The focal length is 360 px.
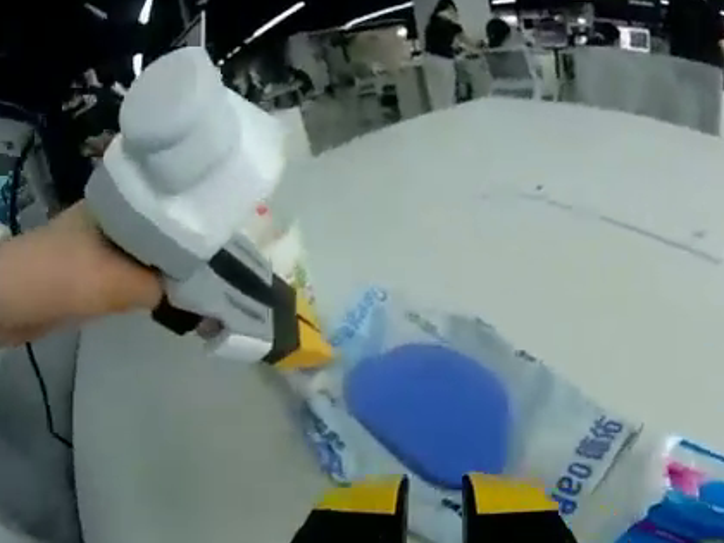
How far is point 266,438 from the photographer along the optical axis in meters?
0.21

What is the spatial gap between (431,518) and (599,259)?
0.25 metres

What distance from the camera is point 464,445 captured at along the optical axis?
0.537 ft

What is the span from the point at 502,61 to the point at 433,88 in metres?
1.07

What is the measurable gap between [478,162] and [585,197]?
191 millimetres

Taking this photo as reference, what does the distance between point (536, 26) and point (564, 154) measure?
10.907ft

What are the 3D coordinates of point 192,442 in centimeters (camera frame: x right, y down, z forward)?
(-13.1, 11.9, 22.8)

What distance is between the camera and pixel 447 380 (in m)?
0.20

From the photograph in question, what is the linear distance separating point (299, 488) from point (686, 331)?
27.7cm

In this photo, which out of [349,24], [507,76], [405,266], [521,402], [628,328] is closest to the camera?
[521,402]

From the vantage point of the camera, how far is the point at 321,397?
218 mm

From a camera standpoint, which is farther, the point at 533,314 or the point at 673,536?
the point at 533,314

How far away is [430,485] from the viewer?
15.8 centimetres

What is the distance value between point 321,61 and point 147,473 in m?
5.21

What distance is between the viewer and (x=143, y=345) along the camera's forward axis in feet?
1.17

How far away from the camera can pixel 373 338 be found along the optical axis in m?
0.24

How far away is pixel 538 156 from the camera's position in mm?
491

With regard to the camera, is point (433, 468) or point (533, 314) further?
point (533, 314)

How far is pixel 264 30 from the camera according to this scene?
4102 mm

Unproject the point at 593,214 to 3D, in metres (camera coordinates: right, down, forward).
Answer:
(0.239, -0.067, 0.324)

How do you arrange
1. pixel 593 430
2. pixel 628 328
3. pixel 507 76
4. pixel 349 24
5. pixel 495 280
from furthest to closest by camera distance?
1. pixel 349 24
2. pixel 507 76
3. pixel 495 280
4. pixel 628 328
5. pixel 593 430

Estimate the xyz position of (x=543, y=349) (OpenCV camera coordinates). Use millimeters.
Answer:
(116, 49, 210)

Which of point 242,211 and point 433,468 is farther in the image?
point 433,468
